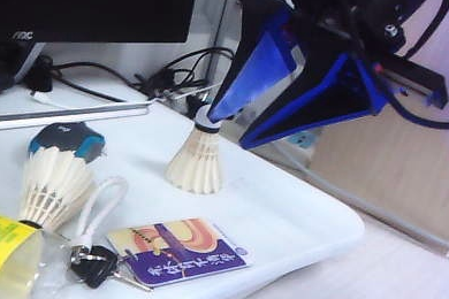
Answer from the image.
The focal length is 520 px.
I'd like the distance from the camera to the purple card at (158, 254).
16.0 inches

